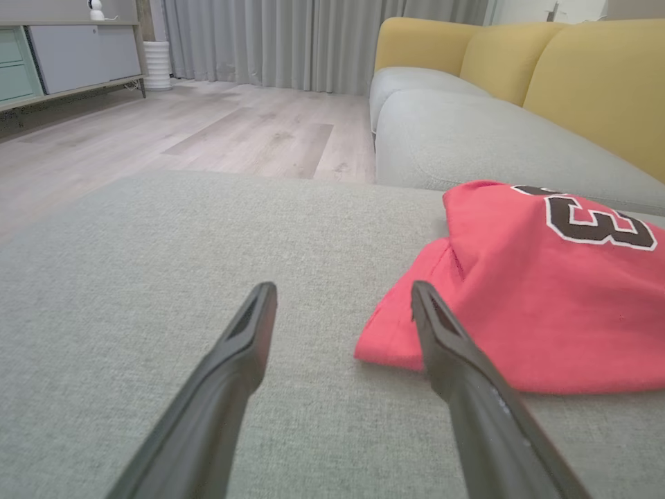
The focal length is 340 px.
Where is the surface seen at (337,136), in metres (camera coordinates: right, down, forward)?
(0.034, -0.670, 2.045)

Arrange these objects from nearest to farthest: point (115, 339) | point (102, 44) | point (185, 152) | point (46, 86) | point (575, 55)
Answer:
point (115, 339)
point (575, 55)
point (185, 152)
point (46, 86)
point (102, 44)

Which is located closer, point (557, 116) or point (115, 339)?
point (115, 339)

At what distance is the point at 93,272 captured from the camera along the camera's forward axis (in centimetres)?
25.4

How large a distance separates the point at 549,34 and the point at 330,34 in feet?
7.801

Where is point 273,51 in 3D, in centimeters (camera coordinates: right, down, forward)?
(-57.3, -192.6, 335.8)

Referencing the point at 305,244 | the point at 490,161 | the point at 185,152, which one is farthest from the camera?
the point at 185,152

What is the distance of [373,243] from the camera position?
0.293 metres

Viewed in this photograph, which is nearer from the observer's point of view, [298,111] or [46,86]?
[46,86]

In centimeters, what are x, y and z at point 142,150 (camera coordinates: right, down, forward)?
(-87.8, -45.7, 159.2)

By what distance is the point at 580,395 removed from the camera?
0.179 m

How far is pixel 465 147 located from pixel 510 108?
66.5cm

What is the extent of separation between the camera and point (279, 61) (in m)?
3.394

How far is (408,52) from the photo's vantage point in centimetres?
247.6

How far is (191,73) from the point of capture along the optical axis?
3518 mm

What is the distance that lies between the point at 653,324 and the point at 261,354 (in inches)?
10.12

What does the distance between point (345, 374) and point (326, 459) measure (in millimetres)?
45

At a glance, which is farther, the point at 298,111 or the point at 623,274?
the point at 298,111

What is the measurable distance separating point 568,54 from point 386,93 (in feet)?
2.363

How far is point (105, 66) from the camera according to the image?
2.140 meters

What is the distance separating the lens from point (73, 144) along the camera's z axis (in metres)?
1.611

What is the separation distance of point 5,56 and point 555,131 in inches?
88.65

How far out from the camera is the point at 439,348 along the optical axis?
79mm
